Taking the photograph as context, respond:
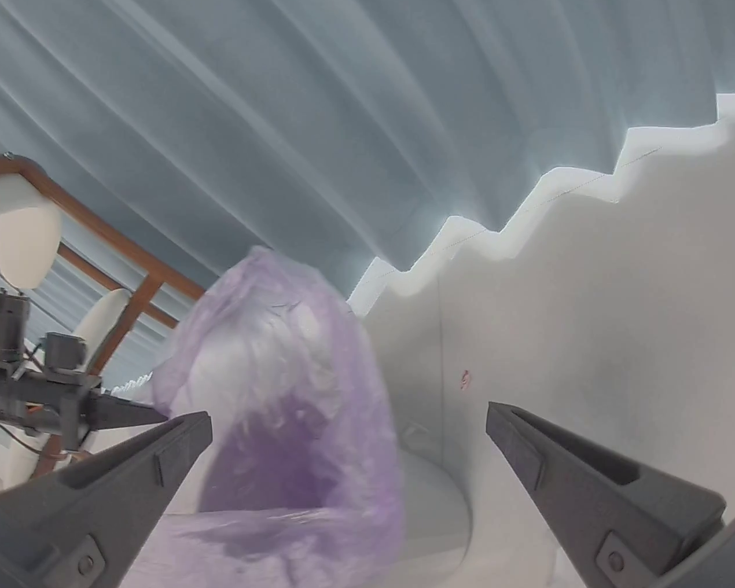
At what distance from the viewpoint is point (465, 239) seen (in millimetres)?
586

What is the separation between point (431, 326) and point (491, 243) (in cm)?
19.1

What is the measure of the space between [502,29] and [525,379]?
475 mm

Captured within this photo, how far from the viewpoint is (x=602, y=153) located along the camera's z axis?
38.6 cm

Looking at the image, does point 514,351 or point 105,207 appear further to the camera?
point 105,207

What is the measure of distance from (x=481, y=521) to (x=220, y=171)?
669 millimetres

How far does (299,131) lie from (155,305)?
25.15 inches

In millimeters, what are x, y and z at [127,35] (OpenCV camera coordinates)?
(-420, -450, 314)

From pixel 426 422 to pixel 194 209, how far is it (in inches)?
24.32

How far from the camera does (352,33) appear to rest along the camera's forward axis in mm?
302

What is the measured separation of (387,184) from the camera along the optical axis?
1.693ft

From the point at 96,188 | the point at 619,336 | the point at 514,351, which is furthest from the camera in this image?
the point at 96,188

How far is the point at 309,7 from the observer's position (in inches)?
11.51

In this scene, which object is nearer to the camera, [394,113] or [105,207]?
[394,113]

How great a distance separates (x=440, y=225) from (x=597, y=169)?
316 mm

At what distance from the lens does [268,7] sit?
1.030 feet

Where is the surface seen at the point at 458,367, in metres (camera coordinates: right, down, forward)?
(0.140, 0.113, 0.449)

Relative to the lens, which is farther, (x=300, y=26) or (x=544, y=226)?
(x=544, y=226)

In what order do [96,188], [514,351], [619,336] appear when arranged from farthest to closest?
[96,188] > [514,351] > [619,336]

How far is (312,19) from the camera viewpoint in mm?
316

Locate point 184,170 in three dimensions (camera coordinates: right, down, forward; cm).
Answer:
(-33.6, -22.4, 46.3)

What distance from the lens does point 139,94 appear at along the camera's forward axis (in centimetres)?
37.1

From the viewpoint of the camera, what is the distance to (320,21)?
1.015 ft
